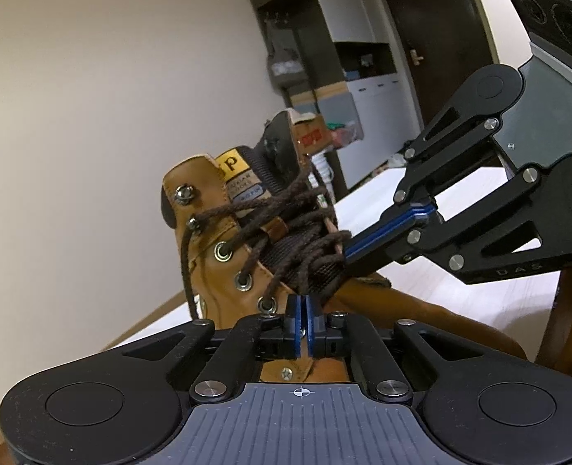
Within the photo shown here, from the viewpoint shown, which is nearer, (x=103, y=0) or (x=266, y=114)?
(x=103, y=0)

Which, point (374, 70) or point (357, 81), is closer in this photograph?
point (357, 81)

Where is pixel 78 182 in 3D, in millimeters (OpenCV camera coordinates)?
(-1187, -274, 1476)

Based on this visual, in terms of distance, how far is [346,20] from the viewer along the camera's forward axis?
231.1cm

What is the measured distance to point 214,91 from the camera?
1.993m

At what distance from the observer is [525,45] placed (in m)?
1.113

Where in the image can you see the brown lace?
(308, 253)

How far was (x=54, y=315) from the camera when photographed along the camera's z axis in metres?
1.404

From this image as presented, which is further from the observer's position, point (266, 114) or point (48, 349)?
point (266, 114)

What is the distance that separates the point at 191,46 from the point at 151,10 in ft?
1.359

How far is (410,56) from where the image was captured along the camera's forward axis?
9.255ft

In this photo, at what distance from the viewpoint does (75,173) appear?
145.3cm

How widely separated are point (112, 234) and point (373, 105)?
2.365m

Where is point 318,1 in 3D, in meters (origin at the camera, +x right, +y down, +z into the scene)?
(0.255, -1.932, 2.079)

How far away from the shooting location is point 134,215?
173.6 centimetres

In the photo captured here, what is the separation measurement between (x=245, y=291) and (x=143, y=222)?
1.811 meters

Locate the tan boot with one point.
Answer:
(205, 249)

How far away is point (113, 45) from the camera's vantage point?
146.2 centimetres

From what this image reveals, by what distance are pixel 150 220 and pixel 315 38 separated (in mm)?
1956
